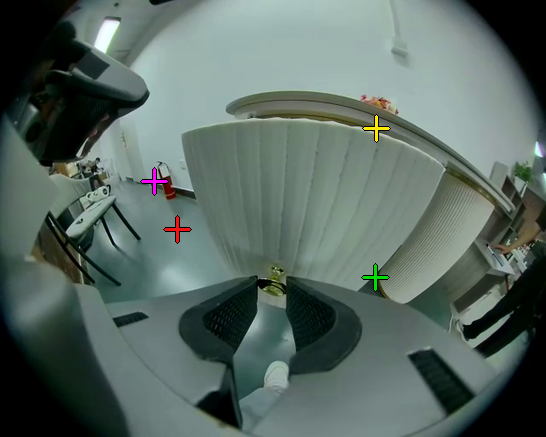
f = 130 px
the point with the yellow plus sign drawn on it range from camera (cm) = 17.0
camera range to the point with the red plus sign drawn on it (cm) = 100.2
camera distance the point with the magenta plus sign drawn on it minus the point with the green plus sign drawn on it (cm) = 105.1
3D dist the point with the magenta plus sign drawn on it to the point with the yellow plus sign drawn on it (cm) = 271.2
